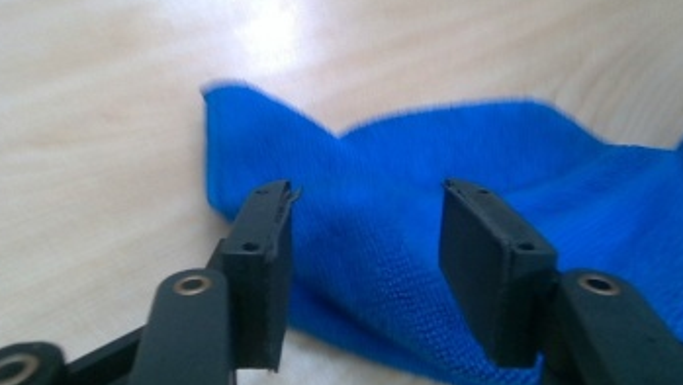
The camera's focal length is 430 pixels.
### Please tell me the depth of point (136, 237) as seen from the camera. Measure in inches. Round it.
It's about 6 in away.

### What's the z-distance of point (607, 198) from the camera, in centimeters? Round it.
Around 18 cm.

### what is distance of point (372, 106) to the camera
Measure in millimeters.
215 mm or so.

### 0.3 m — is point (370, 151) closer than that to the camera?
yes

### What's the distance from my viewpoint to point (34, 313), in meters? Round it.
The camera is 0.14 m from point (34, 313).

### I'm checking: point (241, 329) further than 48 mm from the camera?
yes

